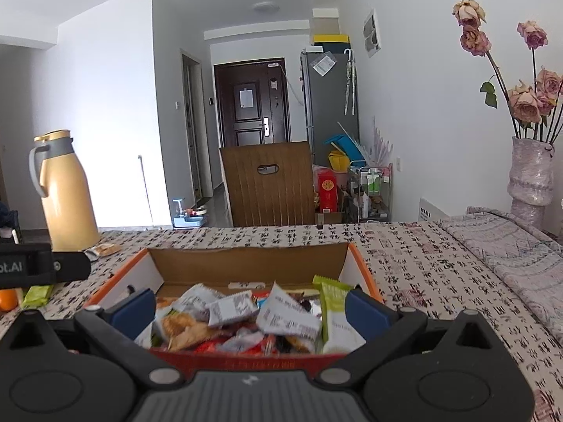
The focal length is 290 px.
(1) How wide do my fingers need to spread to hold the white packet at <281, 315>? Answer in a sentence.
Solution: The span of the white packet at <281, 315> from edge to edge is 5.2 cm.
